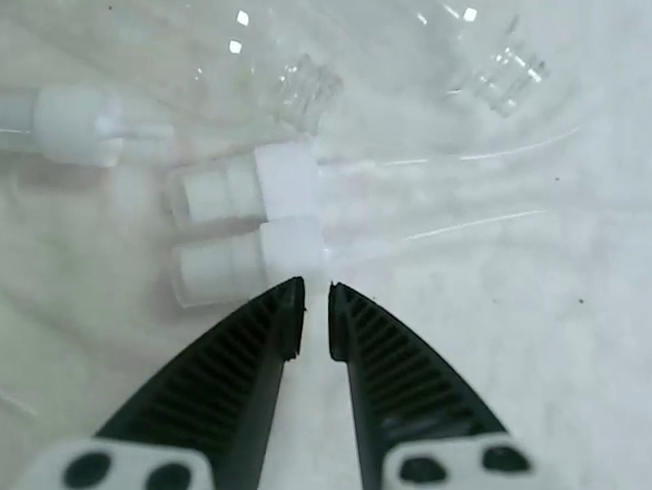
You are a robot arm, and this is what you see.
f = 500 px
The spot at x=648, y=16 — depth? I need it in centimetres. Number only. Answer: 18.3
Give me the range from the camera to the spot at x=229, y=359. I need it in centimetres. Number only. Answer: 10.6
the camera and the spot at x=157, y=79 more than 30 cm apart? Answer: No.
